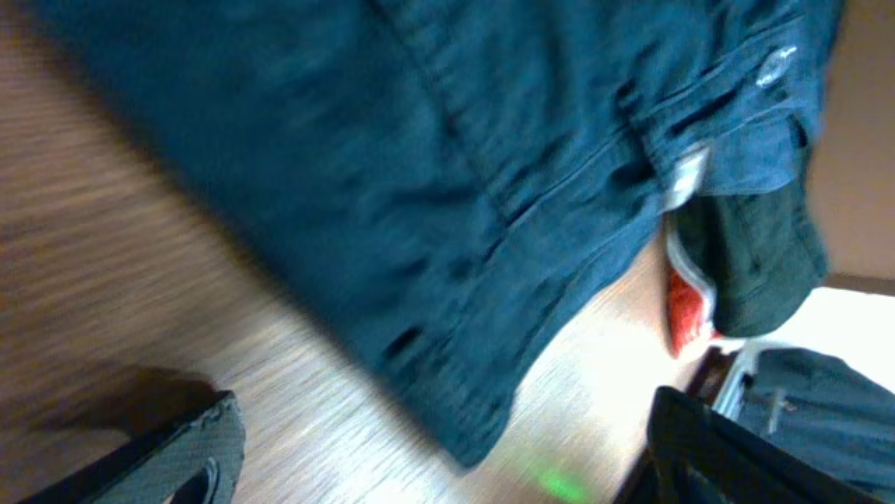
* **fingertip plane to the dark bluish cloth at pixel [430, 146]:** 5.5 centimeters
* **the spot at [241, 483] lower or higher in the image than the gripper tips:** Lower
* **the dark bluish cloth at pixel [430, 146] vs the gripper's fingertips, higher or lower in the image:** Higher
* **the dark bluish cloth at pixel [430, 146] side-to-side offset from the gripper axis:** Left: 0.4 centimeters
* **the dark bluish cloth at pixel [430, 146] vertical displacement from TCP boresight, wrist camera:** Up: 4.3 centimeters
